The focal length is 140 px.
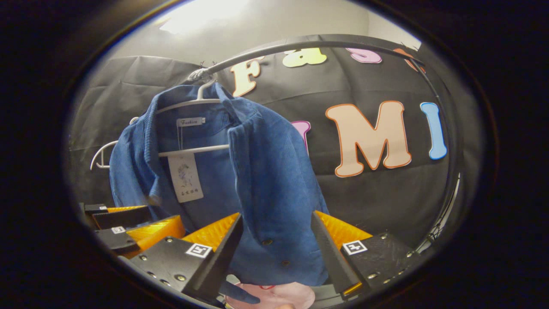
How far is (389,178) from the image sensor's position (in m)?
0.366

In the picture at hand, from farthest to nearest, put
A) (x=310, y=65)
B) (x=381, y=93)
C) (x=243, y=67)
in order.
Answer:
(x=243, y=67) → (x=310, y=65) → (x=381, y=93)

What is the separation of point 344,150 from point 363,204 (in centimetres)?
23.8

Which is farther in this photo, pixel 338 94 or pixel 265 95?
pixel 265 95

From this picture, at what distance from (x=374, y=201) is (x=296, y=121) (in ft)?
1.493

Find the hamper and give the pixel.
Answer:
(283, 296)

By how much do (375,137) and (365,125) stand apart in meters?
0.062

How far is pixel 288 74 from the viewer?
1.646 ft

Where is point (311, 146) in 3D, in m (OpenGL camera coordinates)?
(0.127, 0.044, -0.475)

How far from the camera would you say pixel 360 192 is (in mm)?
409

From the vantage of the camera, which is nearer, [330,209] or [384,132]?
[384,132]

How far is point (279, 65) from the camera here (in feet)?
1.703

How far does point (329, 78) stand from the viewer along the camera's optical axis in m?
0.438

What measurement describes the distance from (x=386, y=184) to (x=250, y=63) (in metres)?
0.900

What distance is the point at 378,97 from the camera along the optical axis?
1.194 ft

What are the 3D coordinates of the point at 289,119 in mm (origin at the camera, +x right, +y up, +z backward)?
(52, 162, -503)

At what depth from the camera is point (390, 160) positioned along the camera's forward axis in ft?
1.187

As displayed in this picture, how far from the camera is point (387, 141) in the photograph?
14.14 inches
